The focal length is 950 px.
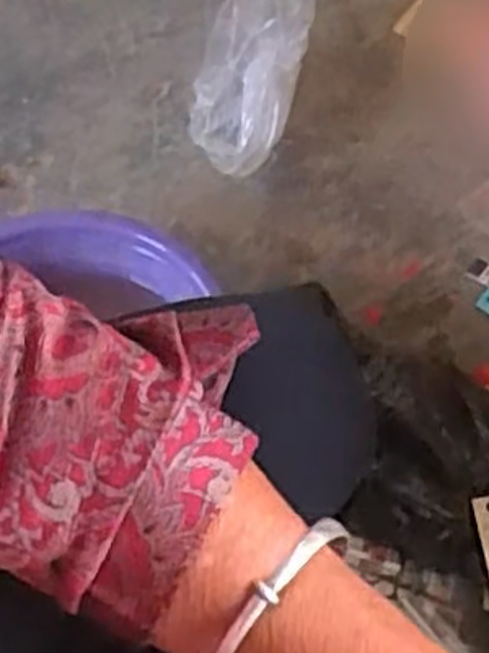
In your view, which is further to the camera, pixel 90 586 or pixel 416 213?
pixel 416 213

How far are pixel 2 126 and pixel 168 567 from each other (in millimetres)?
770

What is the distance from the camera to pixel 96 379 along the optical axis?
0.310 metres

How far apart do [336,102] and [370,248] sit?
0.668ft

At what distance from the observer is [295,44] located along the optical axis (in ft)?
3.201

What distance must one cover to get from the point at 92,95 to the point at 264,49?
21.5 centimetres

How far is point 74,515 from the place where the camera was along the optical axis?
303mm

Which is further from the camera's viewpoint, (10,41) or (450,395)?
(10,41)

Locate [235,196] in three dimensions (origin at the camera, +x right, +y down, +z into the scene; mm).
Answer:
(-9, -133, 963)

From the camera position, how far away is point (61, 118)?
3.417ft

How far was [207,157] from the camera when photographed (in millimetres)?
970

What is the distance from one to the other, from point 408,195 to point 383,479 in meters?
0.362

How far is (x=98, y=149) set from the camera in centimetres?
100.8

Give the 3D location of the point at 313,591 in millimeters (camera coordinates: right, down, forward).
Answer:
(20, 75, 291)

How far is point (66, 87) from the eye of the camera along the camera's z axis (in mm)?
1054

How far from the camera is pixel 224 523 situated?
0.297 m

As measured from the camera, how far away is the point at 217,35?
1.015 meters

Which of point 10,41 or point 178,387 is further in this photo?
point 10,41

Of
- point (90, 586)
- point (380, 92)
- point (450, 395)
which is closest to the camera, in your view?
point (90, 586)

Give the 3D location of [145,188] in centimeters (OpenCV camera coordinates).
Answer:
(-10.0, -14.0, 95.6)

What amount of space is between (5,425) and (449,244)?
2.251 feet

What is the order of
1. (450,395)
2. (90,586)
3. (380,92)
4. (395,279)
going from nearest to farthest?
(90,586)
(450,395)
(395,279)
(380,92)

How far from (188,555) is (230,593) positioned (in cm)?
1.6
